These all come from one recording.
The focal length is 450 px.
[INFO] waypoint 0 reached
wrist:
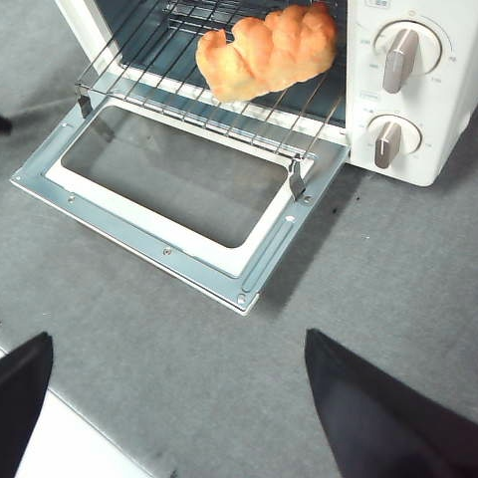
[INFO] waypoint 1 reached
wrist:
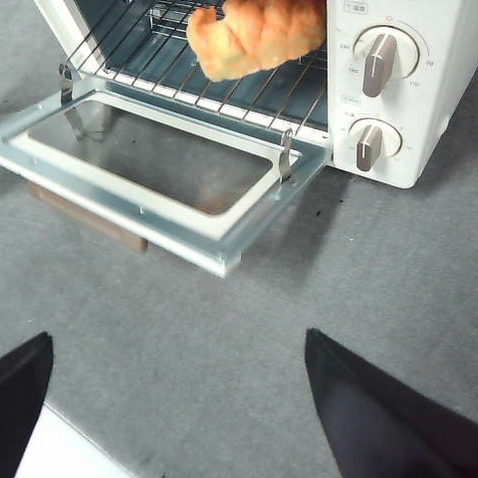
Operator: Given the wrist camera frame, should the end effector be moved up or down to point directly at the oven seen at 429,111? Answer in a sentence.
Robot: Pointing the TCP at the oven seen at 429,111 means moving it in the image up.
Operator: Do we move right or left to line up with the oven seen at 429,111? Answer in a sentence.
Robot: In the photo, the oven seen at 429,111 is found to the right of the gripper.
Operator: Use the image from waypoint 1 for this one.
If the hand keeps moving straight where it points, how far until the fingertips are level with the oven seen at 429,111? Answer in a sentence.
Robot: Measured along the approach axis, the fingertips are short of the oven seen at 429,111 by 18.6 cm.
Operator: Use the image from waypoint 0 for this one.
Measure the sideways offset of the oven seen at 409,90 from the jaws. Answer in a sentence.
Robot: The sideways correction needed to align the end effector with the oven seen at 409,90 is 14.3 cm right.
